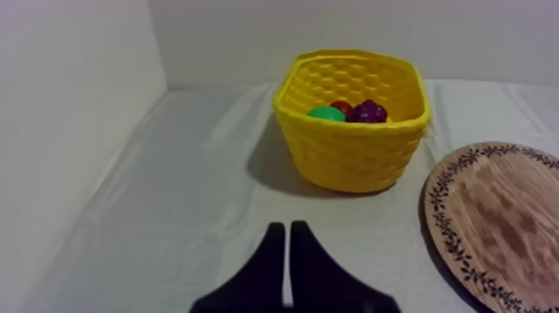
Give me the depth of the pale wall located at (67, 125). Use mm. Answer: 417
i need the depth for the surface at (203, 51)
Use mm. Answer: 688
At which pixel can you see the round wooden board, and how far away, in mm? Answer: (499, 226), 308 mm
Point to the yellow basket, then give the depth in mm. Answer: (348, 158), 370 mm
